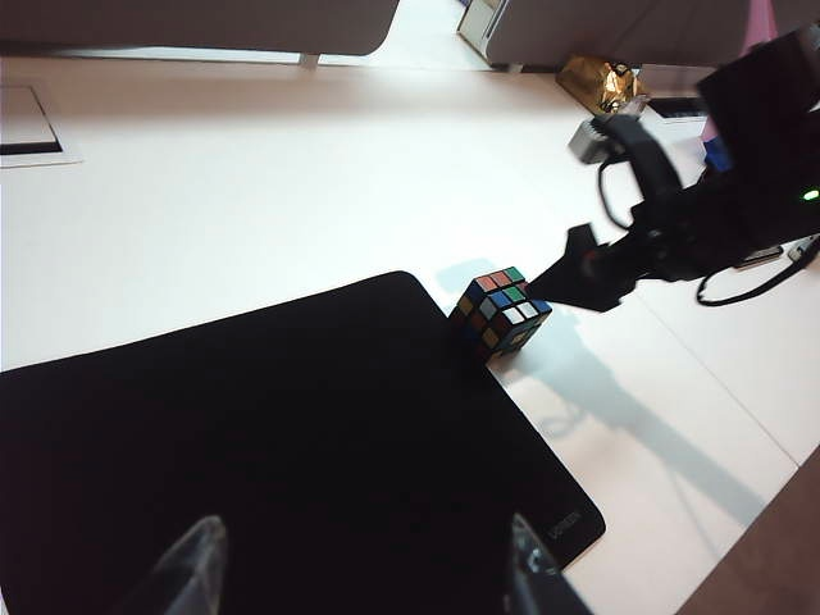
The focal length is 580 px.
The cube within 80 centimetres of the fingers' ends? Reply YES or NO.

YES.

